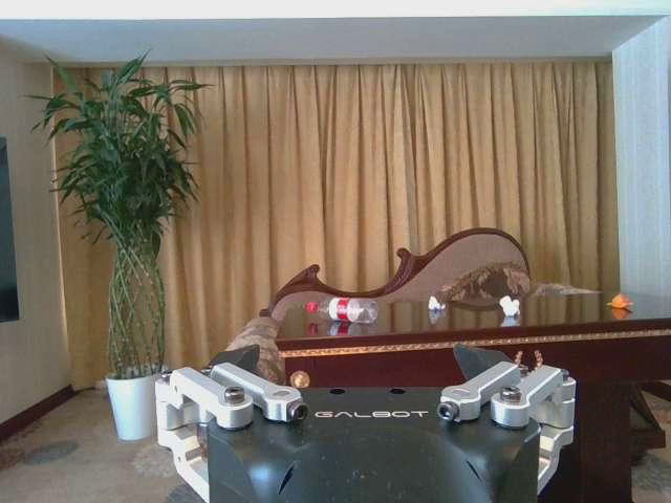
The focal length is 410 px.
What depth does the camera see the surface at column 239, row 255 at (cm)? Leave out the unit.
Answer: 305.3
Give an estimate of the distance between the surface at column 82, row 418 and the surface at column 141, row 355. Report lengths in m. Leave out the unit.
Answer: 0.634
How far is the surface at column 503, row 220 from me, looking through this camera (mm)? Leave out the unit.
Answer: 3201
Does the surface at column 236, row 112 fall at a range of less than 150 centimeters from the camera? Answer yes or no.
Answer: No
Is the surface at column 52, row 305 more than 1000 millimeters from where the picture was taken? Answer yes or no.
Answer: Yes
